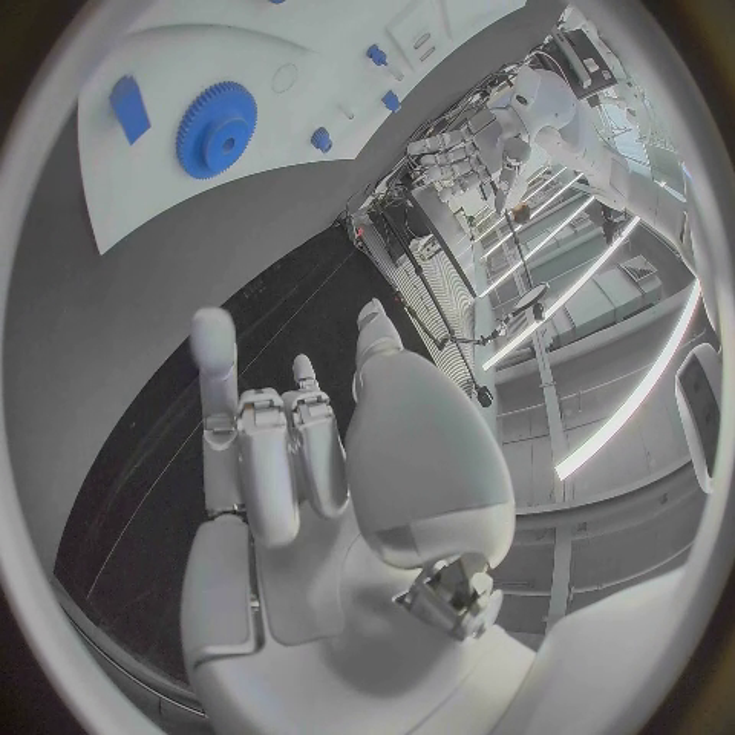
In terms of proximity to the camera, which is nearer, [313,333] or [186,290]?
[186,290]

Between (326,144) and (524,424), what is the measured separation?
3387mm

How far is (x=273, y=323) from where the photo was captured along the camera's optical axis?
73.6 cm

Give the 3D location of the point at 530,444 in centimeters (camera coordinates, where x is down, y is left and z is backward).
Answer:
(85.2, -232.1, -218.9)

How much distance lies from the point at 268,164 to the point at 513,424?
11.382ft

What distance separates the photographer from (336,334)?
85.7 cm

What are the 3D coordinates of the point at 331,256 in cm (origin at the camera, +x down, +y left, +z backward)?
(-44.0, 14.7, -95.9)

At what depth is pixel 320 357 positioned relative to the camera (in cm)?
79.4

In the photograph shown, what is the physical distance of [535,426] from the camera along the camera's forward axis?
2.245 meters

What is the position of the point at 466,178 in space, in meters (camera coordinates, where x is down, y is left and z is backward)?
(-0.248, -0.172, -0.258)

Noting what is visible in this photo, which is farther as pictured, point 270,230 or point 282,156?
point 270,230

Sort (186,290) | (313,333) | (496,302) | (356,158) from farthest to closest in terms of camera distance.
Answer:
(496,302)
(313,333)
(356,158)
(186,290)

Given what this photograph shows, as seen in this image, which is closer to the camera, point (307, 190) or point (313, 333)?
point (307, 190)

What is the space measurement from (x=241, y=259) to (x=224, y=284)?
0.048 metres

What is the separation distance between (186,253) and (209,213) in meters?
0.045

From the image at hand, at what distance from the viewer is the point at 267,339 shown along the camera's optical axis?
28.03 inches

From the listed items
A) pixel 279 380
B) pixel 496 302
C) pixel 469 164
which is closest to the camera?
pixel 469 164

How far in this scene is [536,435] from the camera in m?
2.165

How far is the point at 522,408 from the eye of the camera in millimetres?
2513

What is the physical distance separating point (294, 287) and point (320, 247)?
239 mm

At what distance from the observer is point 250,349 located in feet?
2.188

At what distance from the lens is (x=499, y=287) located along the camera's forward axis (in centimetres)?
399.5

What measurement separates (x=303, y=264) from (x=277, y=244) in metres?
0.500
